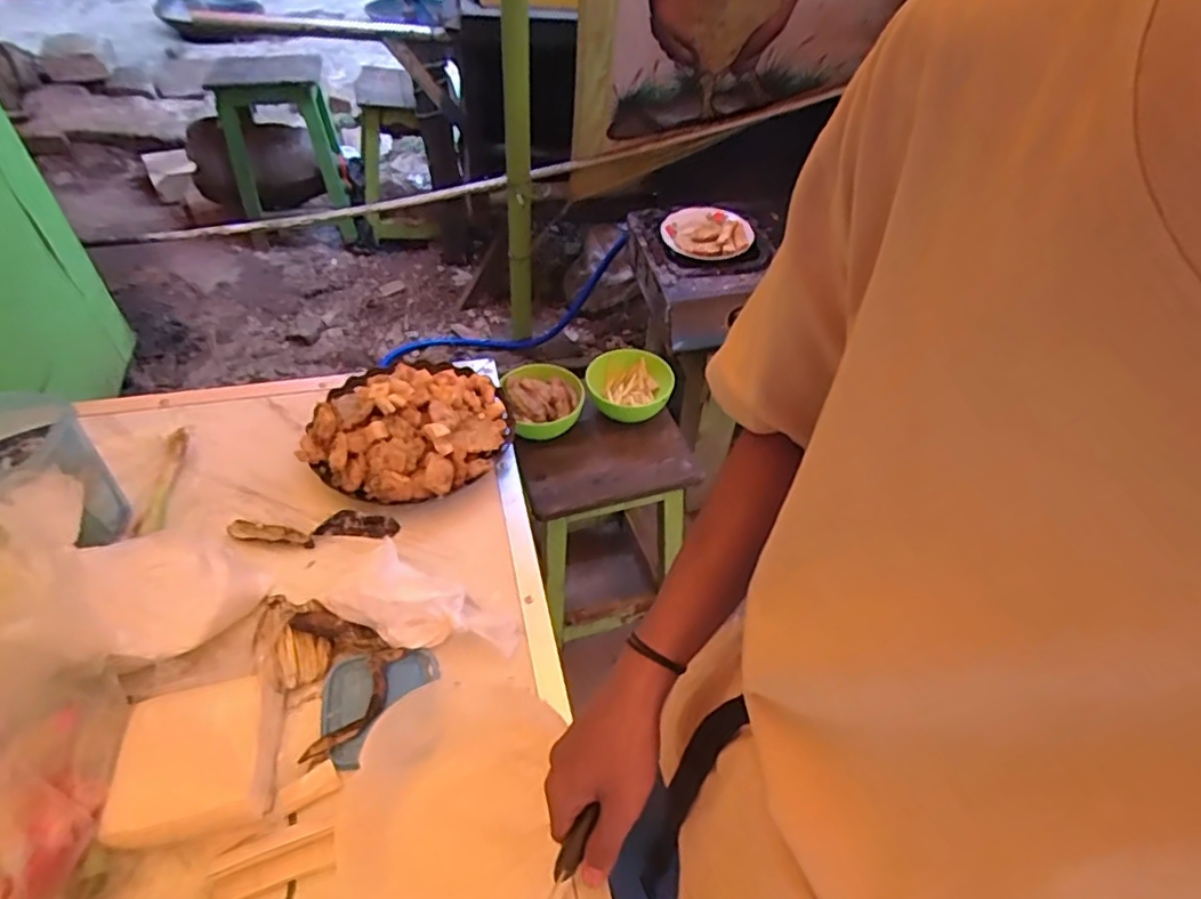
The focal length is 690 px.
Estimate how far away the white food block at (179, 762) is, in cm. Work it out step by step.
Edge pixels: (116, 761), (276, 761)
Actual size ~ 12.7 cm
Apparent size = 276 - 116 = 160 px
Distance = focal length * actual size / apparent size = 690 * 12.7 / 160 = 54.8 cm
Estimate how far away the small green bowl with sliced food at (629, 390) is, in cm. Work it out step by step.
Edge pixels: (584, 382), (675, 382)
Actual size ~ 16.3 cm
Apparent size = 675 - 584 = 91 px
Distance = focal length * actual size / apparent size = 690 * 16.3 / 91 = 123.6 cm
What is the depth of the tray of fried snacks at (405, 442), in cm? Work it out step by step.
Edge pixels: (299, 458), (506, 405)
Actual size ~ 24.6 cm
Apparent size = sqrt((506 - 299)**2 + (458 - 405)**2) = 214 px
Distance = focal length * actual size / apparent size = 690 * 24.6 / 214 = 79.3 cm
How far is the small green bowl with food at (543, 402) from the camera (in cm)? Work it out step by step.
Edge pixels: (504, 394), (585, 394)
Actual size ~ 14.1 cm
Apparent size = 585 - 504 = 81 px
Distance = focal length * actual size / apparent size = 690 * 14.1 / 81 = 120.1 cm
